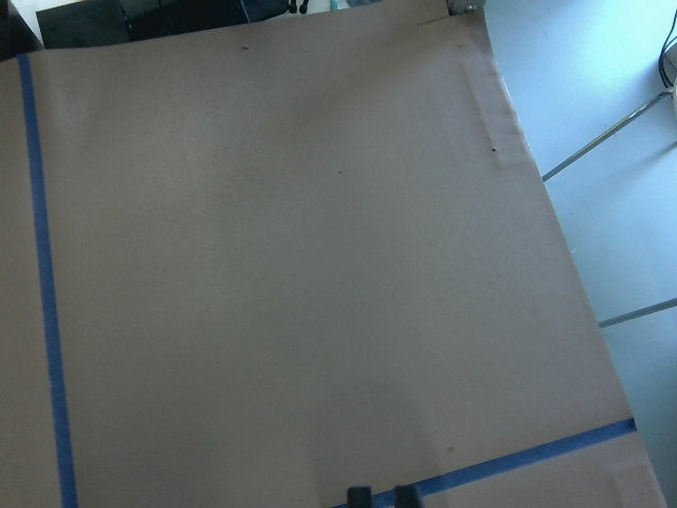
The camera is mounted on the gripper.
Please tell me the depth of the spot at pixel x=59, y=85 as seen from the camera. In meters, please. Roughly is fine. ~0.41 m
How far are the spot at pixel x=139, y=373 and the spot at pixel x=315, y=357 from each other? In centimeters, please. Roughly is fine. ~13 cm
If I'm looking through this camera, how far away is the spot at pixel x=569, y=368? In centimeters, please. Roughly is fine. ~37 cm
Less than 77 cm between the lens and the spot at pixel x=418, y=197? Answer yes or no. Yes
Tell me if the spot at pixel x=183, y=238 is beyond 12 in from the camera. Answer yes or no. Yes
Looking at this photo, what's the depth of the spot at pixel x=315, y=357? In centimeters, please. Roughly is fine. ~36 cm
